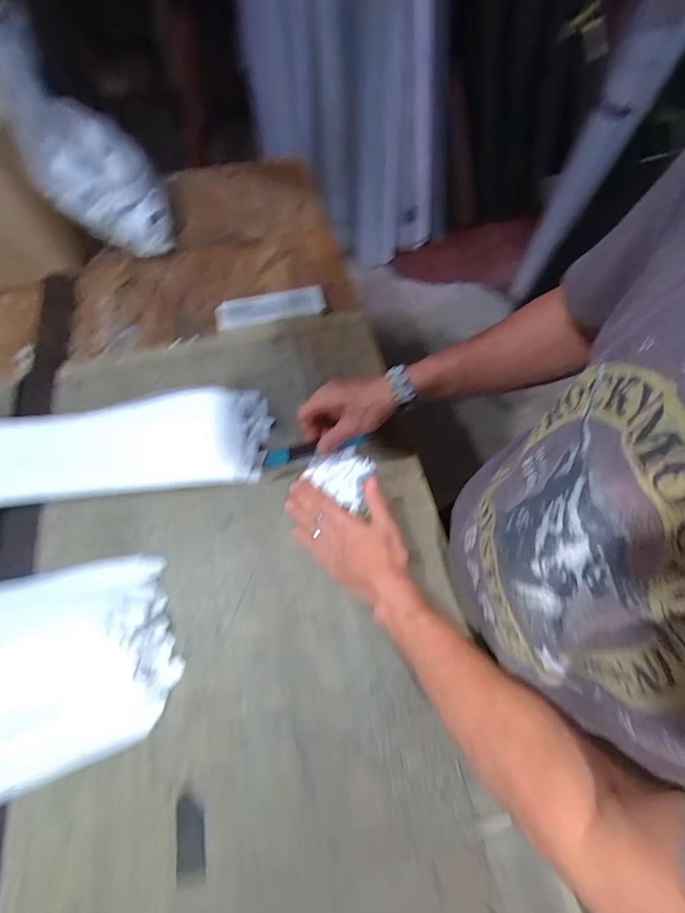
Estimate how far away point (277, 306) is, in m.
0.658
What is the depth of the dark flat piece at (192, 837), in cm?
36.6
